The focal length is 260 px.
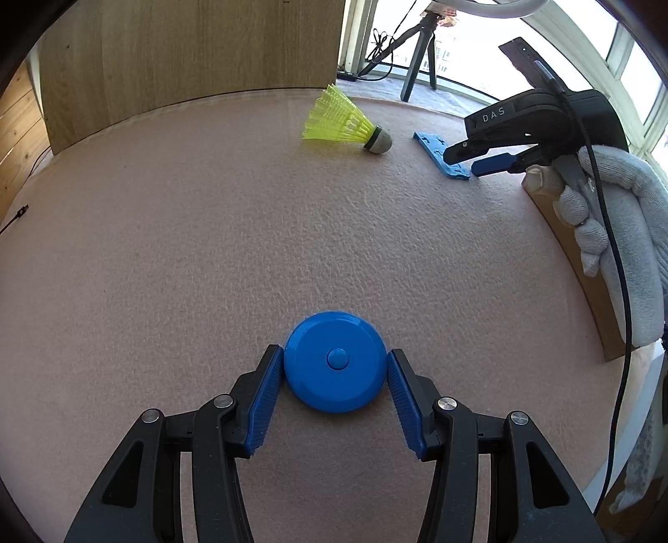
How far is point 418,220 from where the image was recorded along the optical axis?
0.185 m

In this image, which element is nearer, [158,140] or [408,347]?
[408,347]

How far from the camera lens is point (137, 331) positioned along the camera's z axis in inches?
4.61

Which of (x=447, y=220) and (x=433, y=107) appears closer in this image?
(x=447, y=220)

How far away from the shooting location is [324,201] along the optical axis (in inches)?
7.09

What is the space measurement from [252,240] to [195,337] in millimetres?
70

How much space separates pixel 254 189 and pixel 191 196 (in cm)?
5.1

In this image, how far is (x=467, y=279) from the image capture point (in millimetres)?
165

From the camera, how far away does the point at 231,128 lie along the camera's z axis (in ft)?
0.735

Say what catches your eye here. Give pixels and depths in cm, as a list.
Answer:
- pink desk [167, 251]: 14.5 cm

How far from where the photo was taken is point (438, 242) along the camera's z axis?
0.582 ft

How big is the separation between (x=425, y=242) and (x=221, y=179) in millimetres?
167

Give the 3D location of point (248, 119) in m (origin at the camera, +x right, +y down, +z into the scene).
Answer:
(-0.099, -0.188, 0.236)

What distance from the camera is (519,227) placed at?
20.8cm

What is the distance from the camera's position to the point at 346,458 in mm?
105

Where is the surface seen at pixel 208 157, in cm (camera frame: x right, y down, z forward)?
(-11.8, -11.8, 19.5)

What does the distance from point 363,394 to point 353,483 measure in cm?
4.9

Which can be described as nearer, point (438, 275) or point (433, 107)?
point (438, 275)
